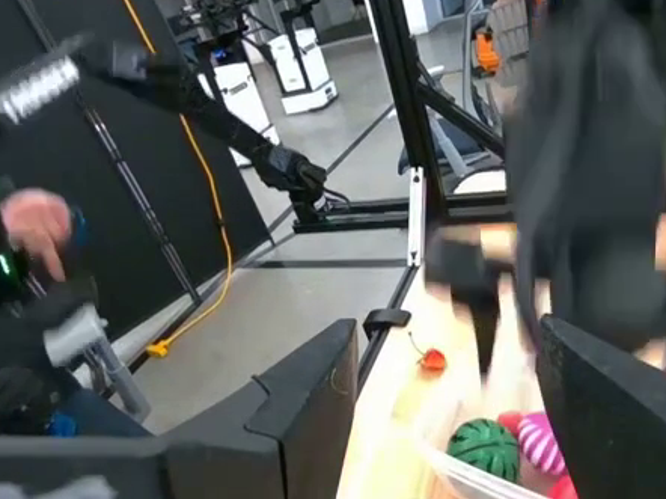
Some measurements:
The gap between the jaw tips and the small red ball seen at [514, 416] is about 36.2 cm.
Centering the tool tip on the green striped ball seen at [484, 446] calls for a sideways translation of 5.6 cm right.
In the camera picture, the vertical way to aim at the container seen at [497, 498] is down.
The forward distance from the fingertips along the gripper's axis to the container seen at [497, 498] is 15.7 cm.
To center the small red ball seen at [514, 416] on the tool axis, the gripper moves 9.3 cm right and 23.3 cm down.
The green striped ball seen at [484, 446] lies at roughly 37.5 cm from the camera.
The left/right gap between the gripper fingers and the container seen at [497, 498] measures 5.8 cm right.
